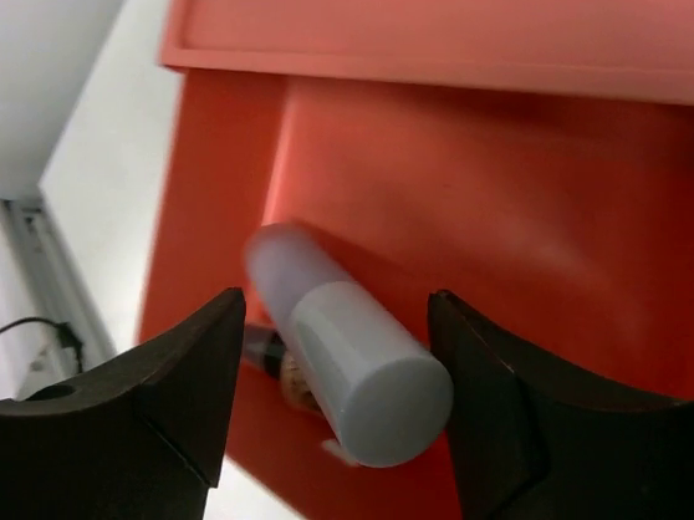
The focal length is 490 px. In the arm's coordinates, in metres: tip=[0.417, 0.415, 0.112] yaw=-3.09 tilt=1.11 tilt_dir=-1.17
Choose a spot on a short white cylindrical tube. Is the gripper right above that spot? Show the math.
Short white cylindrical tube: pixel (348, 358)
Spot straight below the gripper: (335, 298)
Error right in the picture: about 0.025 m
Error up in the picture: about -0.013 m
Picture right, in the arm's axes = (cos(yaw), sin(yaw)) = (cos(-3.09), sin(-3.09)) = (-0.999, -0.052)
Picture up, in the arm's axes = (-sin(yaw), cos(yaw)) = (0.052, -0.999)
Move = error right * picture right + error up * picture up = 0.025 * (-0.999, -0.052) + (-0.013) * (0.052, -0.999) = (-0.026, 0.012) m
New position = tip + move = (0.417, 0.415) + (-0.026, 0.012) = (0.391, 0.427) m
Distance to move = sqrt((-0.026)^2 + 0.012^2) = 0.029 m
Lined up (within 0.02 m)? 0.029 >= 0.02, so no
